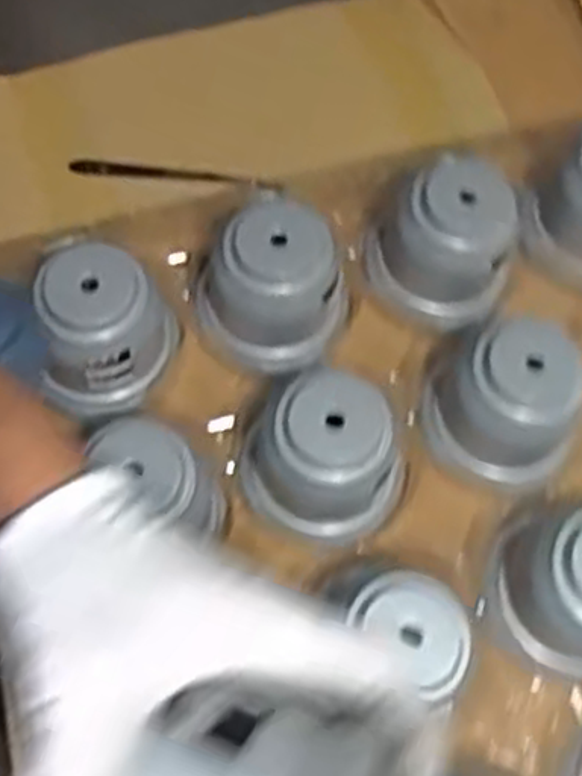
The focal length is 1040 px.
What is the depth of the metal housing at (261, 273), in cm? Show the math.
Edges: (271, 193), (270, 375)
Actual span ≈ 10.4 cm
Apparent span = √((271 − 270)² + (375 − 193)²) = 182 px
Distance from the camera = focal length × actual span / apparent span = 1040 × 10.4 / 182 = 59.4 cm
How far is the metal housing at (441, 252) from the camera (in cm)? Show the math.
Edges: (441, 152), (441, 331)
Actual span ≈ 10.6 cm
Apparent span = 331 − 152 = 179 px
Distance from the camera = focal length × actual span / apparent span = 1040 × 10.6 / 179 = 61.6 cm
